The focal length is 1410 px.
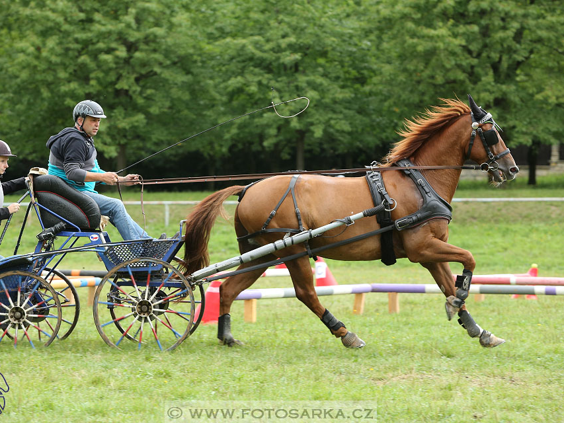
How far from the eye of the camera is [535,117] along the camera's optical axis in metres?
45.8

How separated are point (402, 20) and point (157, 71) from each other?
815 cm

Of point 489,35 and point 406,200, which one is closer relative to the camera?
point 406,200

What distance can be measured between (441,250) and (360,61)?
1509 inches

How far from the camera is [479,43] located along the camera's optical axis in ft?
146

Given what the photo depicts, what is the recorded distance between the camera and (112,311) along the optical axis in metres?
13.8

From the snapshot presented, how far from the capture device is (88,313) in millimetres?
18731

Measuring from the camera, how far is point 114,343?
1408 cm

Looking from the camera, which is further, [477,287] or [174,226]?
[174,226]

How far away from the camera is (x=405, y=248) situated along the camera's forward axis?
13189mm

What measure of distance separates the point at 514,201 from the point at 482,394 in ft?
98.8

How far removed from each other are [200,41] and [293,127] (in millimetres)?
6060

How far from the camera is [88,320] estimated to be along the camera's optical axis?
1747cm

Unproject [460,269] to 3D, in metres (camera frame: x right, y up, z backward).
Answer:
(3.73, -1.22, -29.56)

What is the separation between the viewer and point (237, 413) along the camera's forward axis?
9.17 m

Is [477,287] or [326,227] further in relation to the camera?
[477,287]

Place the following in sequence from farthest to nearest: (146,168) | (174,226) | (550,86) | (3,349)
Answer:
(146,168) → (550,86) → (174,226) → (3,349)

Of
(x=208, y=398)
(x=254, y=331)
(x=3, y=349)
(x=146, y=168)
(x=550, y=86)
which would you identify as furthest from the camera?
(x=146, y=168)

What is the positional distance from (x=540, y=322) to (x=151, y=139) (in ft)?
106

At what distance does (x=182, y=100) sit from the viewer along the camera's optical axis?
1943 inches

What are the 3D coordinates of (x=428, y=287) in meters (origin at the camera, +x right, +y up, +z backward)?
(1.72, -0.90, -16.67)

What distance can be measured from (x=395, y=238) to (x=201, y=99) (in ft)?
124

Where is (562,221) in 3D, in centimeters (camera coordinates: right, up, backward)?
(716, -24, -3618)
